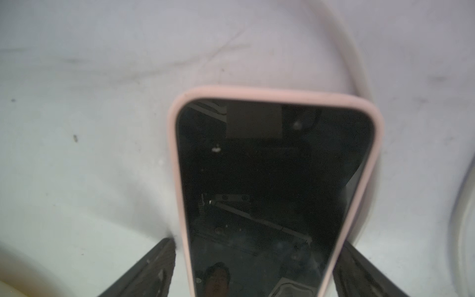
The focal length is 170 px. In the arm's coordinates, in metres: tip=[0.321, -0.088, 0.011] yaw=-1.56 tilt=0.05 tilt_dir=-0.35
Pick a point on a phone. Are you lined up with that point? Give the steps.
Phone: pixel (246, 177)
Spot straight below the gripper: (244, 242)
Gap right in the image ≈ 0.000 m
Gap up in the image ≈ 0.046 m
Image right, in the arm's axes = (cos(yaw), sin(yaw)) = (cos(-1.56), sin(-1.56)) = (0.011, -1.000)
Image up, in the arm's axes = (-sin(yaw), cos(yaw)) = (1.000, 0.011)
Move = gap right * image right + gap up * image up = 0.000 * (0.011, -1.000) + 0.046 * (1.000, 0.011) = (0.046, 0.001) m
New position = tip + move = (0.321, -0.088) + (0.046, 0.001) = (0.367, -0.087) m
Length of the move = sqrt(0.046^2 + 0.001^2) = 0.046 m
Lined up (within 0.02 m)? 0.046 >= 0.02, so no
